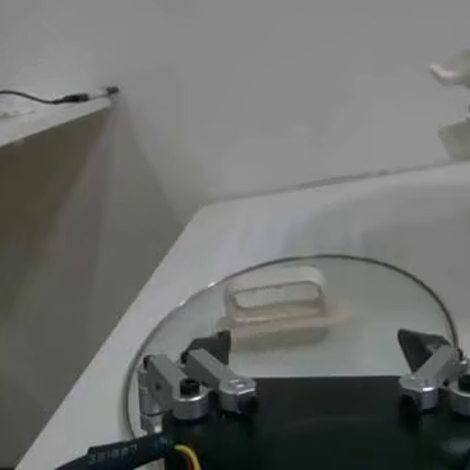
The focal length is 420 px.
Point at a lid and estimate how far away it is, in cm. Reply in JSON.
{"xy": [382, 300], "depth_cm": 39.9}
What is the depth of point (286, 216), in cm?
62.9
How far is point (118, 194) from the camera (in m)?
0.769
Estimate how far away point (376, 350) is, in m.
0.345
